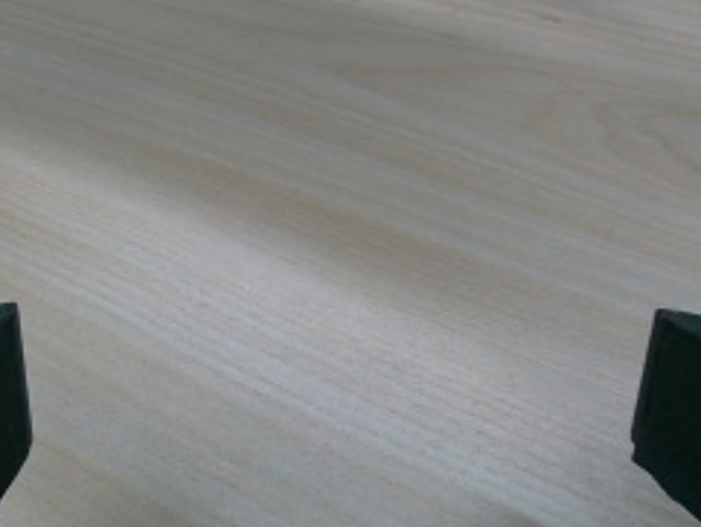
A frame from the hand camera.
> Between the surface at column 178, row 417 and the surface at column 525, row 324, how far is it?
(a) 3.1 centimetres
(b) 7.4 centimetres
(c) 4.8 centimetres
(b) 7.4 centimetres
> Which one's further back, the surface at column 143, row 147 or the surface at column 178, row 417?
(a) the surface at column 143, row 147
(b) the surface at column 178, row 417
(a) the surface at column 143, row 147
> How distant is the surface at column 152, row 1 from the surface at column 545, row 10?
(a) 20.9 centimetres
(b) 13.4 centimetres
(b) 13.4 centimetres
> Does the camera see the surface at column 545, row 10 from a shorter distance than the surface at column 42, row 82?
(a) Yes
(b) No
(b) No
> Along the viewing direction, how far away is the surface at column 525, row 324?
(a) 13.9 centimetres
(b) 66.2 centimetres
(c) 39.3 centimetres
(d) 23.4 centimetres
(a) 13.9 centimetres
